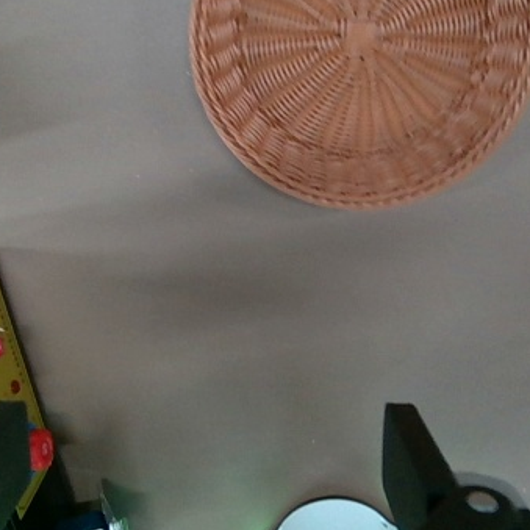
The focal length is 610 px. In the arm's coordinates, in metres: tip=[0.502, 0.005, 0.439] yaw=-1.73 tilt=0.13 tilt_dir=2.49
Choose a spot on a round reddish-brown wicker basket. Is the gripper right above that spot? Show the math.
Round reddish-brown wicker basket: at (368, 27)
Going straight down, the gripper lands at: (266, 156)
Offset right in the image: about 0.090 m
Offset up in the image: about 0.111 m
Image right, in the arm's axes = (cos(yaw), sin(yaw)) = (cos(-1.73), sin(-1.73)) = (-0.159, -0.987)
Image up, in the arm's axes = (-sin(yaw), cos(yaw)) = (0.987, -0.159)
Move = offset right * image right + offset up * image up = 0.090 * (-0.159, -0.987) + 0.111 * (0.987, -0.159) = (0.095, -0.106) m
New position = tip + move = (0.502, 0.005) + (0.095, -0.106) = (0.597, -0.101) m
Length of the move = sqrt(0.095^2 + (-0.106)^2) = 0.142 m
Lined up (within 0.02 m)? 0.142 >= 0.02, so no
